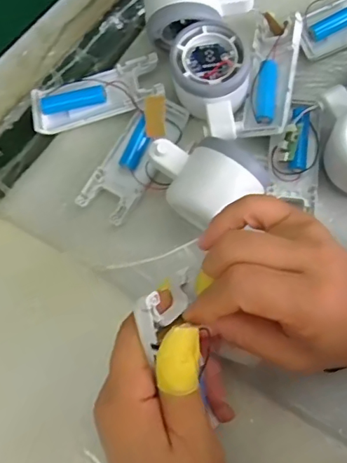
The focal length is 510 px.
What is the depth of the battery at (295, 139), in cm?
38.5
